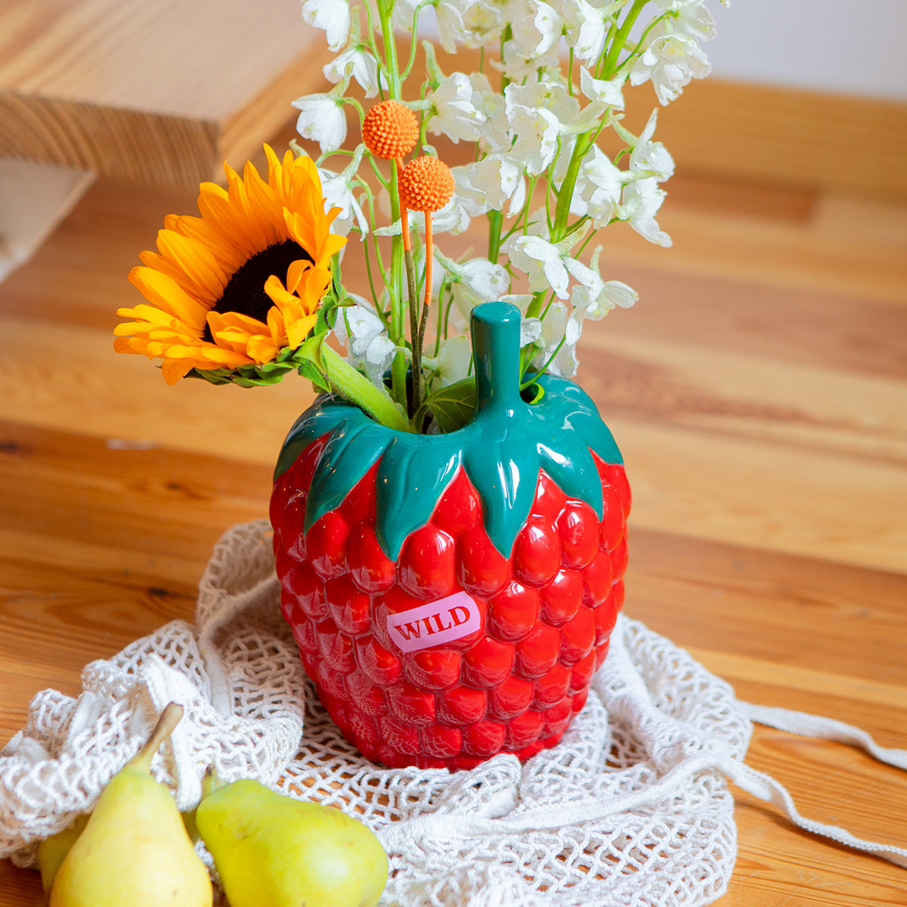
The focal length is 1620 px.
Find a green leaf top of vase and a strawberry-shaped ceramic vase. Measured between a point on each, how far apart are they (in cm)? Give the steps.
Green leaf top of vase: pixel (471, 446), depth ≈ 71.8 cm
Strawberry-shaped ceramic vase: pixel (455, 564), depth ≈ 72.1 cm
Difference across the image ≈ 5.3 cm
Depth difference = 72.1 - 71.8 = 0.3 cm
Straight-line distance = sqrt(difference across the image^2 + depth difference^2) = sqrt(5.3^2 + 0.3^2) = 5.3 cm
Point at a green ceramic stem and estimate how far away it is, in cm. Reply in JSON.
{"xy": [496, 357], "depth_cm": 71.0}
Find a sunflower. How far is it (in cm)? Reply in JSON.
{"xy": [234, 273], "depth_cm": 71.0}
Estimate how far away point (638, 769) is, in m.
0.801
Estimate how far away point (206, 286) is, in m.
0.707
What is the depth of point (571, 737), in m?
0.823
